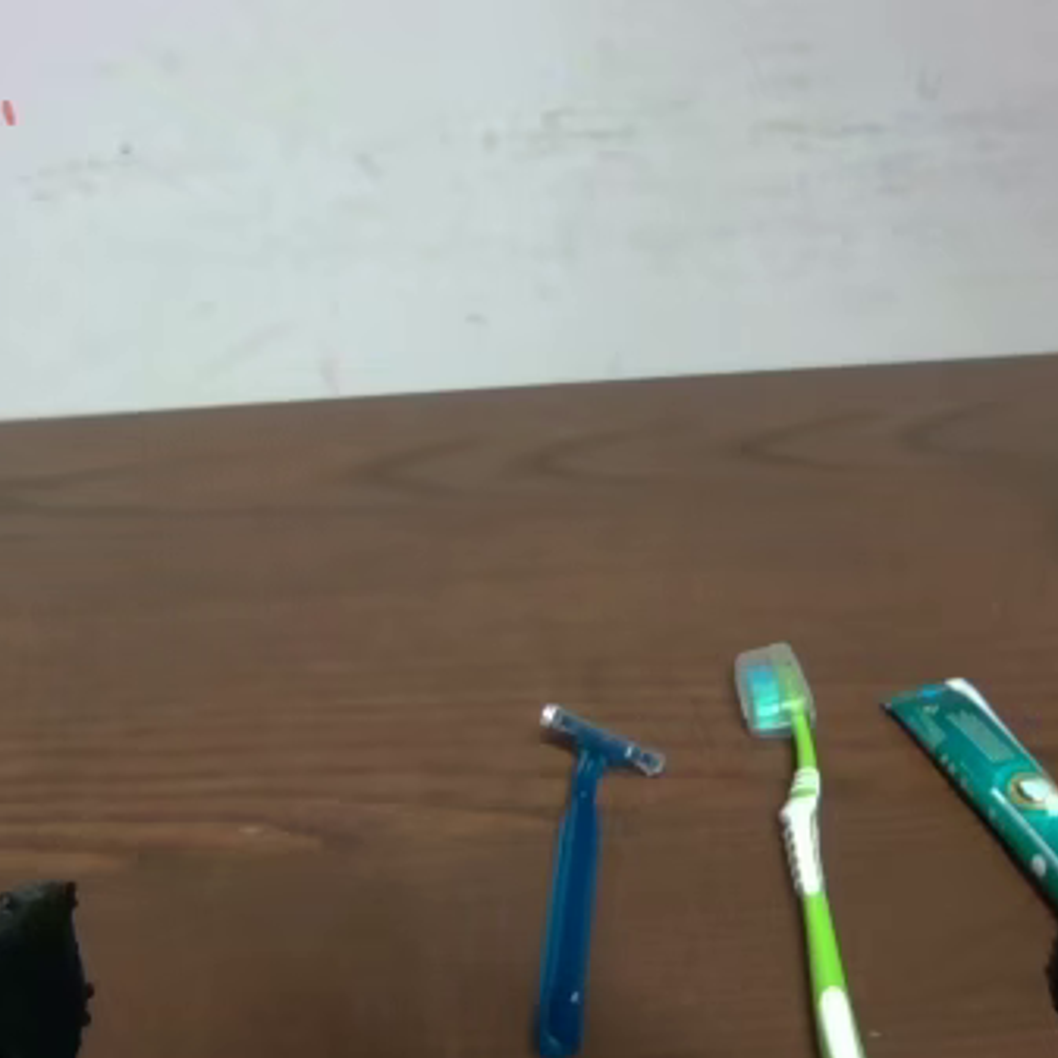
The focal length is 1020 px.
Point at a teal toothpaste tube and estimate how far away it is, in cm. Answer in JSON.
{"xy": [1053, 842], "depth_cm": 29.5}
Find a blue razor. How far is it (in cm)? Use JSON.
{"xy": [607, 751], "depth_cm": 34.9}
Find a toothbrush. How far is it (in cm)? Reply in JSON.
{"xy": [773, 692], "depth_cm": 35.8}
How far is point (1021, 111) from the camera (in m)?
0.55
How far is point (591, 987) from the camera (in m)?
0.28
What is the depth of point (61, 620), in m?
0.43
